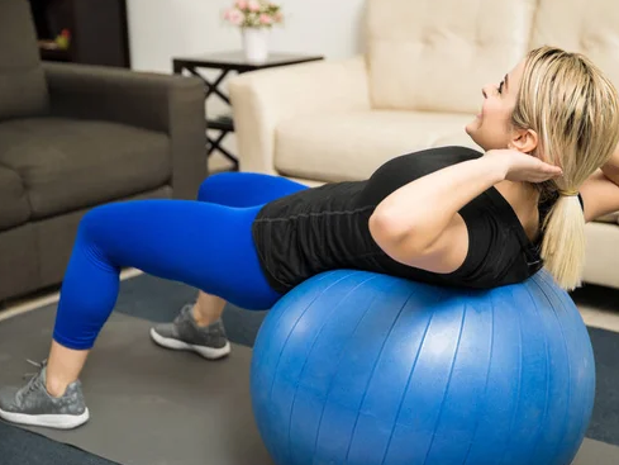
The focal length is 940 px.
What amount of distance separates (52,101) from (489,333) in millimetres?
2570

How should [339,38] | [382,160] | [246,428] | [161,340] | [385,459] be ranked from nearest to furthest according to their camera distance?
[385,459] < [246,428] < [161,340] < [382,160] < [339,38]

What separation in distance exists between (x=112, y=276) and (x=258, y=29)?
2362 mm

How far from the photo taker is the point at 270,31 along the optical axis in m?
4.58

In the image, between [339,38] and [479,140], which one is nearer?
[479,140]

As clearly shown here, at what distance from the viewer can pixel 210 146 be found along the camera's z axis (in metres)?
4.68

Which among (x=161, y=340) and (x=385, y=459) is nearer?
(x=385, y=459)

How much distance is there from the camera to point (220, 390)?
7.57ft

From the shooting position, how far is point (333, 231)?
1.76 meters

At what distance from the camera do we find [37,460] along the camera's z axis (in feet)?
6.54

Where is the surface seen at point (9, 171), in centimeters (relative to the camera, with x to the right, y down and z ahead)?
(-88, -18, 281)

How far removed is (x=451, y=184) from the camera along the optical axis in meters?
1.43

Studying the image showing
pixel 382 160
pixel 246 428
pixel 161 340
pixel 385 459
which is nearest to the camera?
pixel 385 459

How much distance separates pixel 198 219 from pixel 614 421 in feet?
3.55

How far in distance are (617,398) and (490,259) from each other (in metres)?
0.93

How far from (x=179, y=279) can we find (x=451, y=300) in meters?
0.63

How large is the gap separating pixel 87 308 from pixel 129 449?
0.31m

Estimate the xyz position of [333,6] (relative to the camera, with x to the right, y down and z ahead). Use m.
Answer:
(0.11, -1.04, 4.35)

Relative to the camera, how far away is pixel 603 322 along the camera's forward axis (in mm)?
2781

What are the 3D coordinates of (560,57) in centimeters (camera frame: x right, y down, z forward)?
(41, -29, 155)

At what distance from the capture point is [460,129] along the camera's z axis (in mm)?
3160

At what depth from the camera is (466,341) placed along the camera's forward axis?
5.00 ft

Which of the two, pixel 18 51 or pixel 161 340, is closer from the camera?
pixel 161 340
